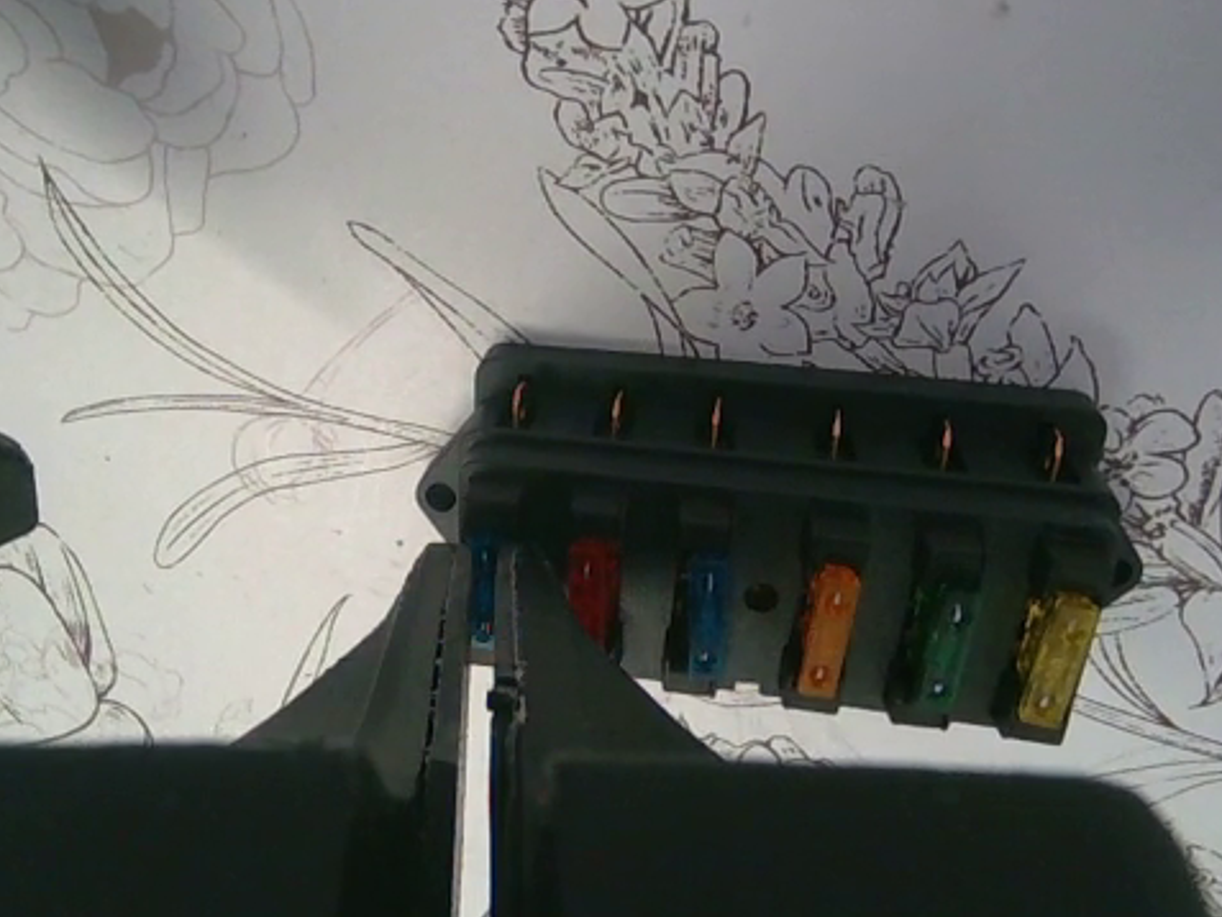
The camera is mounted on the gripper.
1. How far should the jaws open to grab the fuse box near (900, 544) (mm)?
49 mm
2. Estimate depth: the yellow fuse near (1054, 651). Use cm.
13.9 cm
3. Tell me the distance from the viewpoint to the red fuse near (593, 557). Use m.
0.144 m
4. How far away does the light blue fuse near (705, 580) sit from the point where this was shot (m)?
0.144 m
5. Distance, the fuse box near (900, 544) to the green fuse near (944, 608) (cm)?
1.0 cm
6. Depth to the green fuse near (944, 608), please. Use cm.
13.9 cm
